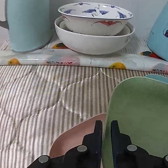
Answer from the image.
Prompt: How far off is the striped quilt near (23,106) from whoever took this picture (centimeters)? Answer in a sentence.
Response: From where the picture was taken, the striped quilt near (23,106) is about 21.6 centimeters away.

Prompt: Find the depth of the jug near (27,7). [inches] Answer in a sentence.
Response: From the viewpoint of this photo, the jug near (27,7) is 8.8 inches away.

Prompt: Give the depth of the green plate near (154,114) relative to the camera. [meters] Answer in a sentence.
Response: The green plate near (154,114) is at a depth of 0.142 meters.

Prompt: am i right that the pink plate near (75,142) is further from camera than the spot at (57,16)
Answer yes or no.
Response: no

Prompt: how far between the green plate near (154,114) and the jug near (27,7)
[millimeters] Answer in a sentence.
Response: In the real scene, the green plate near (154,114) and the jug near (27,7) are separated by 325 millimeters, point to point.

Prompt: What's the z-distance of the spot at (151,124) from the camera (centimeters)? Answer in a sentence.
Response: Looking through the camera, the spot at (151,124) is about 13.5 centimeters away.

